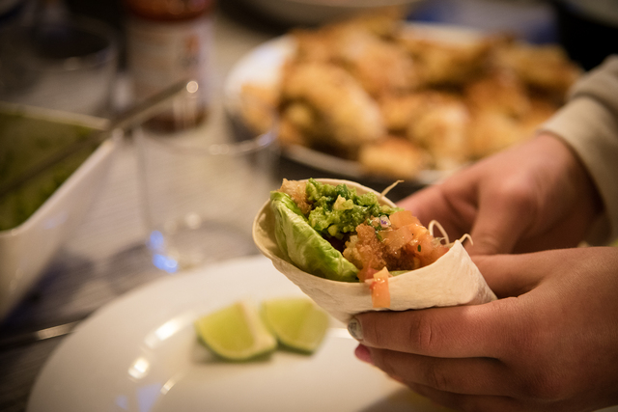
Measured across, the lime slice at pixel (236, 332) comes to 3.4 centimeters.
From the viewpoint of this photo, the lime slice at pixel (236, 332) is 42.9 centimeters away.
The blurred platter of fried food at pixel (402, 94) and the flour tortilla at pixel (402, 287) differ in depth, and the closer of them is the flour tortilla.
